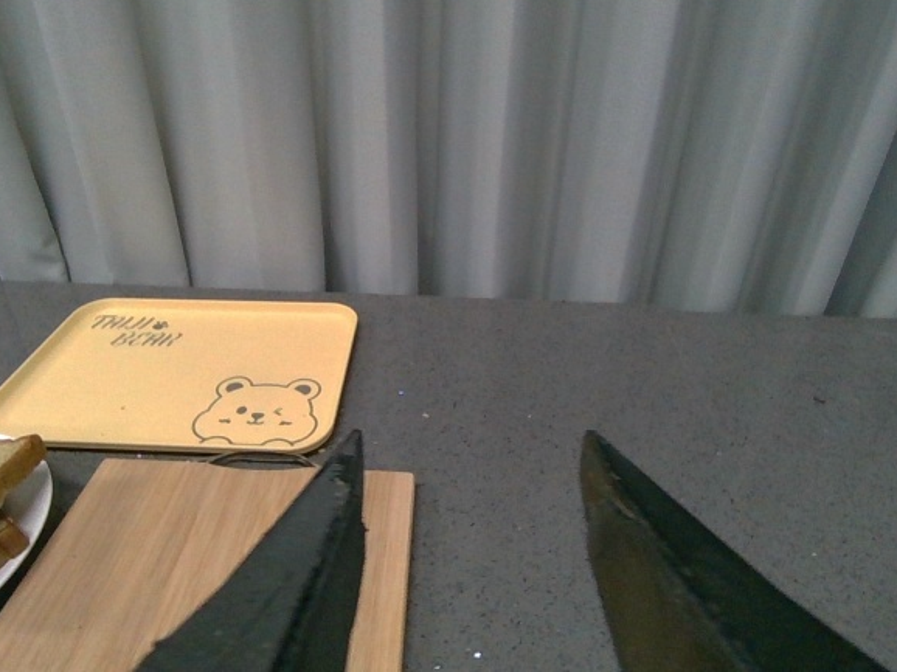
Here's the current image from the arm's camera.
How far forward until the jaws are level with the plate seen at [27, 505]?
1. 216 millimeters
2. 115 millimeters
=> 1
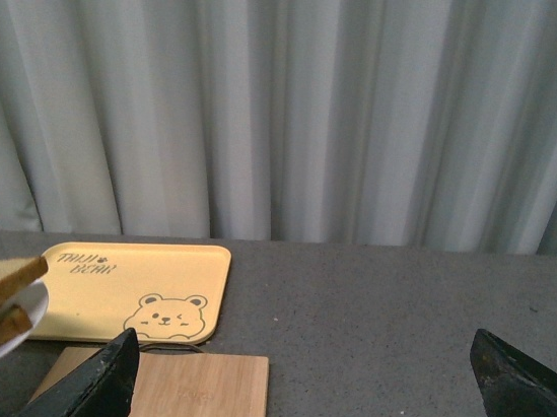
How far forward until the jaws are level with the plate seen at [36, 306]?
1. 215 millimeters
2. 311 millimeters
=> 1
